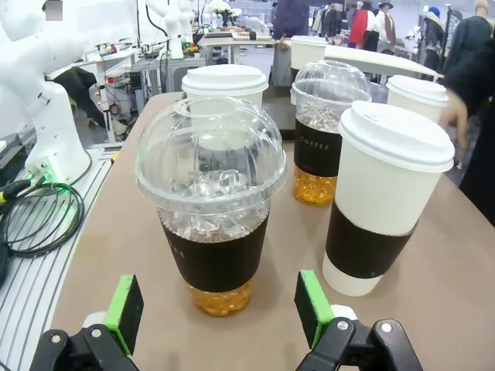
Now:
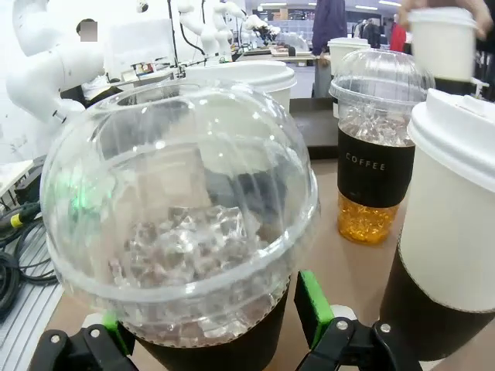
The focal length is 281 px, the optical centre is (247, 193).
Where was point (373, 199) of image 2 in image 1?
[320, 170]
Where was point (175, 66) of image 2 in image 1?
[138, 46]
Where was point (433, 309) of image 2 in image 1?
[357, 233]
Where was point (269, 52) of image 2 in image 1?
[230, 35]
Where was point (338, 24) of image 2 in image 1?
[300, 11]
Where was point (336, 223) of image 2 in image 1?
[292, 189]
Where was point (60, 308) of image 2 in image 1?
[74, 264]
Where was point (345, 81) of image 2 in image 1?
[303, 84]
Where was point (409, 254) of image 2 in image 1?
[340, 199]
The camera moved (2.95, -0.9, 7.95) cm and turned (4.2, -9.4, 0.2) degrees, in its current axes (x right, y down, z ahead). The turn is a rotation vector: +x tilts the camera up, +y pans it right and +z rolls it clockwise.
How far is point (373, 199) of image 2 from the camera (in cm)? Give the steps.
Match in image 1: (320, 170)
Lens distortion: too large to triangulate
Depth ≈ 21.9 cm
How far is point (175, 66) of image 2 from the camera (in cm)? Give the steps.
Match in image 1: (138, 46)
Lens distortion: too large to triangulate
Depth ≈ 225.4 cm
